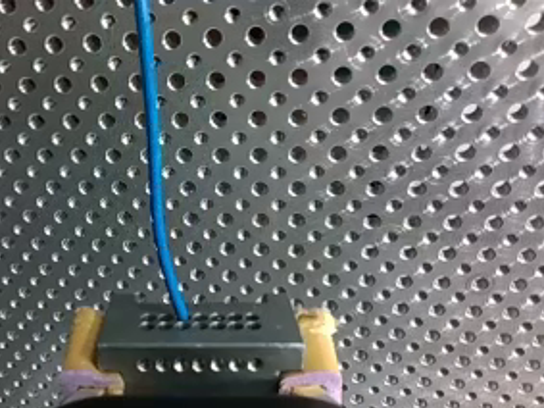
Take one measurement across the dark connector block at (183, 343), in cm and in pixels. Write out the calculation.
Real size: about 4.0 cm
Opposite edges: (99, 341), (300, 346)
Size in the image = sqrt((300 - 99)^2 + (346 - 341)^2) = 201 px
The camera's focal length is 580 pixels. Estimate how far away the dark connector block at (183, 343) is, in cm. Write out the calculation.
Distance = focal length * real size / size in the image = 580 * 4.0 / 201 = 11.5 cm
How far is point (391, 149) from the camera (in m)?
0.289
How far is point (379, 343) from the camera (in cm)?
36.3
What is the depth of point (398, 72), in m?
0.268
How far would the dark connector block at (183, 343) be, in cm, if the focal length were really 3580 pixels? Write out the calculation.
Distance = focal length * real size / size in the image = 3580 * 4.0 / 201 = 71.2 cm
